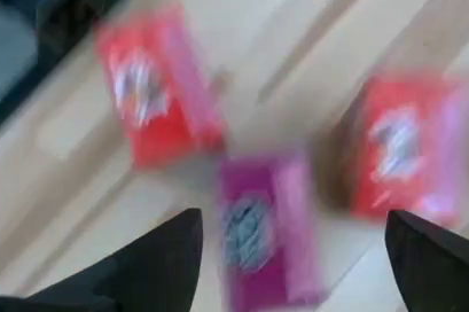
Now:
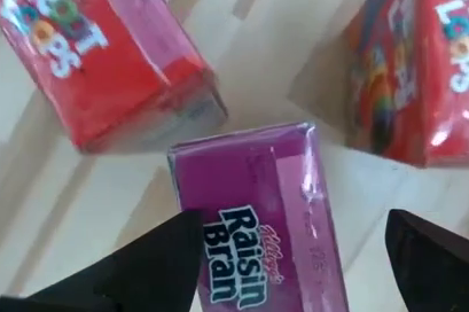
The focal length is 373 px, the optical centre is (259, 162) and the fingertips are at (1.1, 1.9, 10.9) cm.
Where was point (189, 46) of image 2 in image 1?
[217, 117]
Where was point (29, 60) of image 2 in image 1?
[121, 111]
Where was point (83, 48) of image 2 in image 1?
[152, 111]
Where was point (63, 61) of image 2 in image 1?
[140, 116]
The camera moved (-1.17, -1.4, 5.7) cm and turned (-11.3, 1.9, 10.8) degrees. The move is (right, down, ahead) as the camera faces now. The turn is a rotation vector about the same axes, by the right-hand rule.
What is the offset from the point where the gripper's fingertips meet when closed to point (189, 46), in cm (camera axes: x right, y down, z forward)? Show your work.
Same point in image 1: (217, 117)
Lens distortion: small
With the camera's turn undone = (217, 117) rotated by (11.3, -1.9, -10.8) degrees = (187, 50)
Disparity in y = 50 - 46 = 4 px, too small to triangulate
Depth ~ 10.2 cm
Right of the camera = (x - centre x) * depth / focal length = (189 - 259) * 10.2 / 373 = -1.9 cm
Down from the camera = (y - centre y) * depth / focal length = (46 - 162) * 10.2 / 373 = -3.2 cm
From the fingertips = (right, down, depth) - fingertips = (-1.9, -3.2, 10.2) - (1.1, 1.9, 10.9) = (-3.0, -5.1, -0.7) cm
Would closing now pinch that exact spot? no
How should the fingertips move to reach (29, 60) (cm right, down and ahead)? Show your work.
Same point in image 1: (121, 111)
Lens distortion: small
With the camera's turn undone = (121, 111) rotated by (11.3, -1.9, -10.8) degrees = (86, 62)
Disparity in x = 86 - 29 = 57 px
Pixels from centre = 86 - 259 = -173 px
Depth = (focal length * move right - pixels from centre * move ahead) / disparity = (373 * (-1.17) - (-173) * 5.7) / 57 = (-436.41 - (-986.1)) / 57 = 549.69 / 57 = 9.6 cm
Right of the camera = (x - centre x) * depth / focal length = (29 - 259) * 9.6 / 373 = -5.9 cm
Down from the camera = (y - centre y) * depth / focal length = (60 - 162) * 9.6 / 373 = -2.6 cm
From the fingertips = (right, down, depth) - fingertips = (-5.9, -2.6, 9.6) - (1.1, 1.9, 10.9) = (-7.0, -4.5, -1.3) cm
Would closing now pinch that exact spot? no
